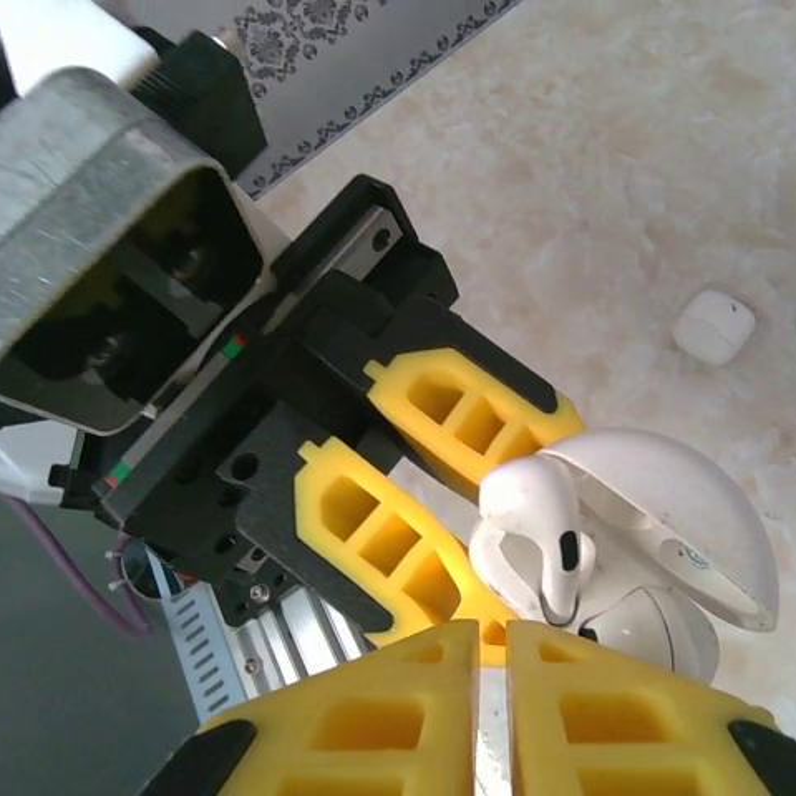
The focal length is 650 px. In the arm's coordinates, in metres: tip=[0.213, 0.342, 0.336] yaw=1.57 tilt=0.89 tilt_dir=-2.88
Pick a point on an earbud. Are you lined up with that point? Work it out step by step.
Earbud: pixel (539, 523)
Spot straight below the gripper: (659, 670)
Error right in the image ≈ 0.006 m (measured parallel to the ground, though from here the point appears left of the landing spot)
Error up in the image ≈ 0.019 m
Image right, in the arm's axes = (cos(yaw), sin(yaw)) = (cos(1.57), sin(1.57)) = (0.001, 1.000)
Image up, in the arm's axes = (-sin(yaw), cos(yaw)) = (-1.000, 0.001)
Move = error right × image right + error up × image up = 0.006 × (0.001, 1.000) + 0.019 × (-1.000, 0.001) = (-0.019, 0.006) m
Target = tip + move = (0.213, 0.342) + (-0.019, 0.006) = (0.194, 0.348) m
Length of the move = √((-0.019)² + 0.006²) = 0.01992 m
Lined up (within 0.02 m)? 0.01992 < 0.02, so yes
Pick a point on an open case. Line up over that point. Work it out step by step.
Open case: pixel (689, 523)
Spot straight below the gripper: (659, 670)
Error right in the image ≈ 0.028 m
Error up in the image ≈ 0.019 m
Image right, in the arm's axes = (cos(yaw), sin(yaw)) = (cos(1.57), sin(1.57)) = (0.001, 1.000)
Image up, in the arm's axes = (-sin(yaw), cos(yaw)) = (-1.000, 0.001)
Move = error right × image right + error up × image up = 0.028 × (0.001, 1.000) + 0.019 × (-1.000, 0.001) = (-0.019, 0.028) m
Target = tip + move = (0.213, 0.342) + (-0.019, 0.028) = (0.194, 0.370) m
Length of the move = √((-0.019)² + 0.028²) = 0.034 m
Lined up already (within 0.02 m)? 0.034 ≥ 0.02, so no
